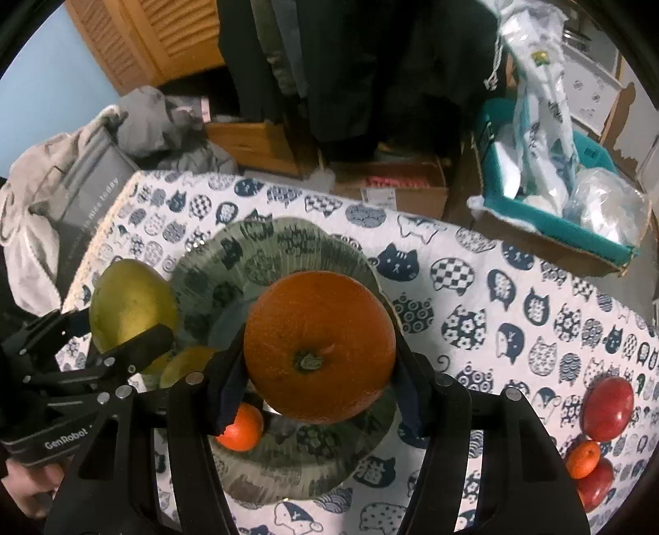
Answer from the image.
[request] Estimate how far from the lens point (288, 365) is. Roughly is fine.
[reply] The camera is 0.08 m from point (288, 365).
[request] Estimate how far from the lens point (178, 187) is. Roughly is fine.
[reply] The camera is 0.33 m from point (178, 187).
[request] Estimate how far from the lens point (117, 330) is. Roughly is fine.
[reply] The camera is 0.11 m from point (117, 330).
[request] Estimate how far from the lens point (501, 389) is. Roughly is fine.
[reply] The camera is 0.15 m from point (501, 389).
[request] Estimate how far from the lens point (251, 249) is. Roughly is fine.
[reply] The camera is 0.27 m from point (251, 249).
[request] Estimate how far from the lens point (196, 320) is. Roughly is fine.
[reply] The camera is 0.26 m from point (196, 320).
